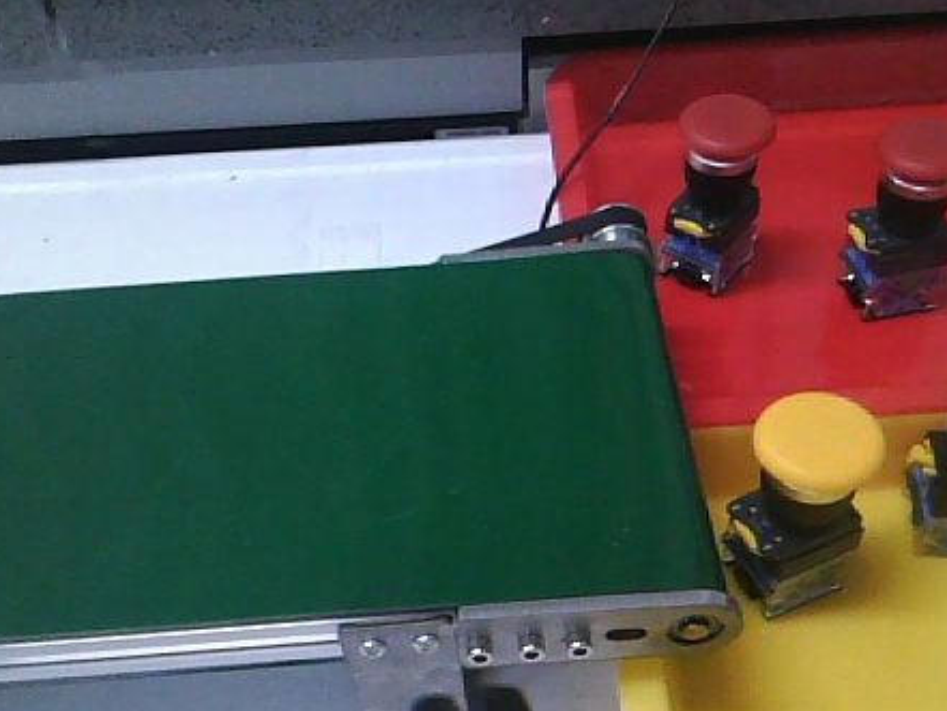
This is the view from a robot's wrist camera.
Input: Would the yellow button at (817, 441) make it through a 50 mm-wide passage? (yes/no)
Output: yes
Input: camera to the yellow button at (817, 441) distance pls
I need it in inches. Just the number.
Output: 12.4
